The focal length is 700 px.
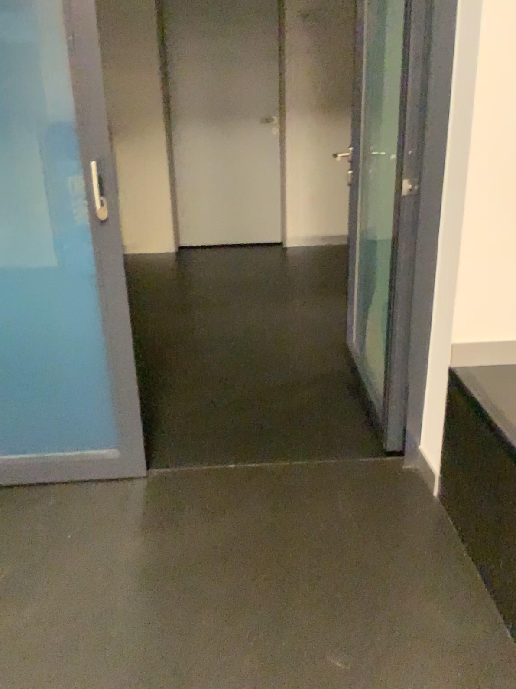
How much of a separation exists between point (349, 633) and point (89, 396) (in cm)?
120

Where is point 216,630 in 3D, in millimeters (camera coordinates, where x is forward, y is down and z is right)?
(1838, 761, -110)

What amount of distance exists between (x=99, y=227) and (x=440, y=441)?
1279 mm

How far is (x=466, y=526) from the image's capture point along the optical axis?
2099 millimetres

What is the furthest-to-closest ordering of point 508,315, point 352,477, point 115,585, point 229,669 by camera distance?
point 352,477 → point 508,315 → point 115,585 → point 229,669

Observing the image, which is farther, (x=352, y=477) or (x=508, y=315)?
(x=352, y=477)

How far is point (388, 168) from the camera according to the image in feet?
9.75

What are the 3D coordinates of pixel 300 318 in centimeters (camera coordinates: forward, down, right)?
(427, -16, 26)

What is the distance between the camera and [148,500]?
7.87ft

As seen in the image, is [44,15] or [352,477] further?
[352,477]

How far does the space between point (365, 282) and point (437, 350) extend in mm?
1041

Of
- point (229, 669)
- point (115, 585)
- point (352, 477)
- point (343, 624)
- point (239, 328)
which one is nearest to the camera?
point (229, 669)

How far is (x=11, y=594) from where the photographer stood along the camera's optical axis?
6.50ft

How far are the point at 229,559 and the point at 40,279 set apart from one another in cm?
109

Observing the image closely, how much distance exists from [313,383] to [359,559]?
1.33 metres

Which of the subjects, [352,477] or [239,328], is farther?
[239,328]

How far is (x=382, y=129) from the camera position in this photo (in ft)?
9.65

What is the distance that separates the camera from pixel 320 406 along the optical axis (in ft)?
10.2

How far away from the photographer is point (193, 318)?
4276 mm

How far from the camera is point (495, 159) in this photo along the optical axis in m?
1.98

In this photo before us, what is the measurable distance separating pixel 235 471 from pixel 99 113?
1323 millimetres

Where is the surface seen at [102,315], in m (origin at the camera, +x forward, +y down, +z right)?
(2.30, -0.10, -0.51)

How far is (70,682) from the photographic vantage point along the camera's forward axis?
1.69 meters
